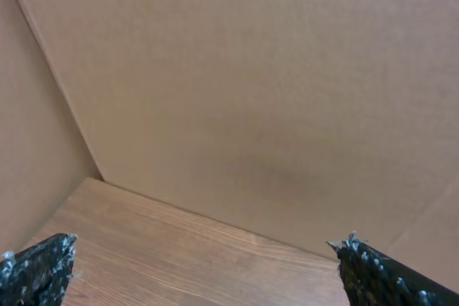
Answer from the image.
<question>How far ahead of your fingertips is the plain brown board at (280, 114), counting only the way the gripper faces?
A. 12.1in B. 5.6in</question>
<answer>A. 12.1in</answer>
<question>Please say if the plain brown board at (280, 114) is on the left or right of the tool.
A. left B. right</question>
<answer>B. right</answer>
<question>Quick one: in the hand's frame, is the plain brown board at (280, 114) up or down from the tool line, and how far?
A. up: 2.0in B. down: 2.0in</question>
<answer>B. down: 2.0in</answer>
